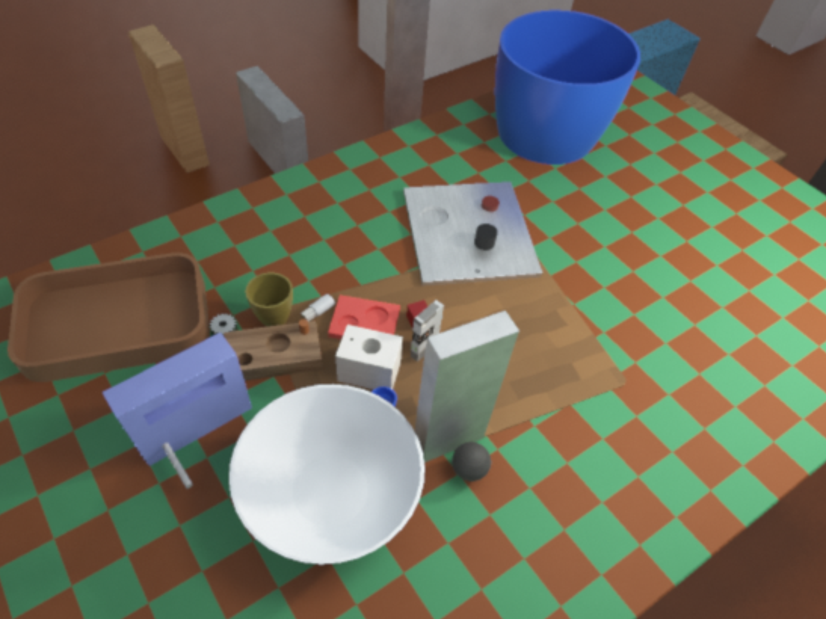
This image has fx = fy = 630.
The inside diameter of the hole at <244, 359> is 1.8 cm.
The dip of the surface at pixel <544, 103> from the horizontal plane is 86 deg.
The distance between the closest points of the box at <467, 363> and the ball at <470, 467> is 0.5 cm.
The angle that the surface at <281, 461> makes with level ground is 40 deg.
